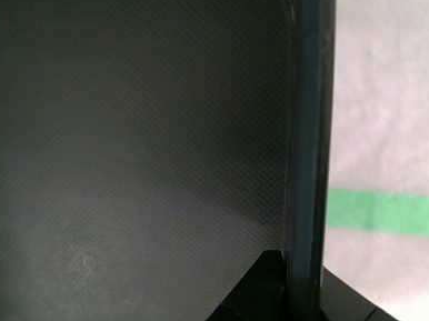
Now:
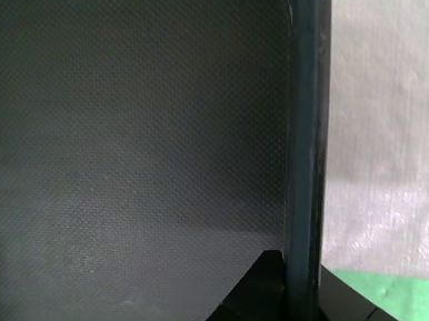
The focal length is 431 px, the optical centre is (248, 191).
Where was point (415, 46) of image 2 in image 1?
[381, 22]
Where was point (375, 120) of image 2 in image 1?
[351, 76]
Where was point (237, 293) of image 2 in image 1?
on the gripper
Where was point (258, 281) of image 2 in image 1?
on the gripper
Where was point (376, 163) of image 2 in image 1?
[351, 108]
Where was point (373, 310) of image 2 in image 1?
on the gripper
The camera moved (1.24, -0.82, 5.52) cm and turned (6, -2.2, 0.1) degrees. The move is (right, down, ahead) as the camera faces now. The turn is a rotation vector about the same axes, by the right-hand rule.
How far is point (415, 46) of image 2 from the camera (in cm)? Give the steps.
Match in image 1: (381, 22)
Lens distortion: small
With the camera's turn undone = (381, 22) rotated by (-6, 2.2, -0.1) degrees = (394, 70)
Parallax in y = 70 − 46 = 24 px
Pixels from centre = 70 − 191 = -121 px
Depth = (focal length × move down − pixels from centre × move ahead) ÷ parallax = (431 × (-0.82) − (-121) × 5.52) ÷ 24 = (-353.42 − (-667.92)) ÷ 24 = 314.5 ÷ 24 = 13.1 cm
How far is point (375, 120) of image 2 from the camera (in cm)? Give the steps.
Match in image 1: (351, 76)
Lens distortion: small
With the camera's turn undone = (351, 76) rotated by (-6, 2.2, -0.1) degrees = (366, 122)
Parallax in x = 366 − 375 = -9 px, too small to triangulate
Depth by eye ≈ 13.9 cm
